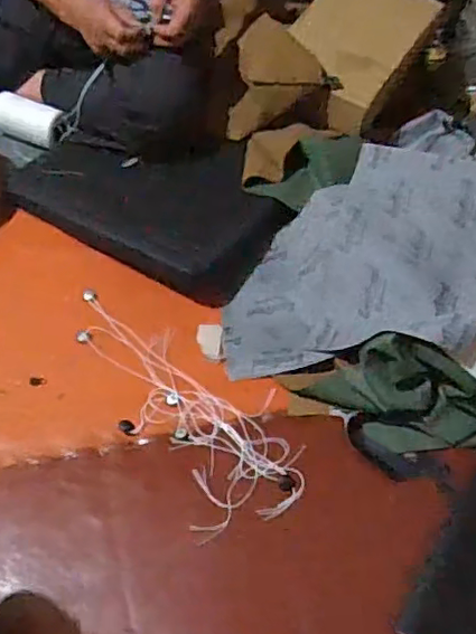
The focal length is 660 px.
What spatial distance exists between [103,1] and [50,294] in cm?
45.0

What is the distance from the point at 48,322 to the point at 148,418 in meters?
0.22

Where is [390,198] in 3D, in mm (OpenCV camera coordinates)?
(220, -171, 960)

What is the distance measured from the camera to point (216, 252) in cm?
101.1

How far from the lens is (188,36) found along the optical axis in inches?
41.07

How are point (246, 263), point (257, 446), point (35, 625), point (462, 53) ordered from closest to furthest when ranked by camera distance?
point (35, 625)
point (257, 446)
point (246, 263)
point (462, 53)

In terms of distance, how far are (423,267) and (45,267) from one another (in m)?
0.56

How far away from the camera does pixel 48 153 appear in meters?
1.14

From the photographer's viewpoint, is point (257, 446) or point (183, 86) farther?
point (183, 86)

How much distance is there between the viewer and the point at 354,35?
112.4 centimetres

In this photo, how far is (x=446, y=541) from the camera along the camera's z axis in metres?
0.77

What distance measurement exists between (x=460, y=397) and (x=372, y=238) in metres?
0.25

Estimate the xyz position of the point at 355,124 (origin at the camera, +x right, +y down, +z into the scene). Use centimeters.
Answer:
(18.7, -30.4, 106.1)

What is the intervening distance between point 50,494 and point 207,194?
0.52 m

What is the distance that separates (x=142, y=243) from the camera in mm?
1049

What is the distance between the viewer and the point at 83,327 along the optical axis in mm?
944

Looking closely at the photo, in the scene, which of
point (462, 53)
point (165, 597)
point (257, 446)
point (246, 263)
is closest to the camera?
point (165, 597)

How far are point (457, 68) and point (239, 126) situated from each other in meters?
0.42

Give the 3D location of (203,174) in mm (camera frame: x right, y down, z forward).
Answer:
(-56, -230, 1086)

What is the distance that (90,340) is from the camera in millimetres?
935

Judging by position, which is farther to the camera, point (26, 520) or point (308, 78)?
point (308, 78)

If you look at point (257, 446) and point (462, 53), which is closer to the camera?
point (257, 446)

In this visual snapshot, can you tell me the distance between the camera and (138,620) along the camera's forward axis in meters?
0.71
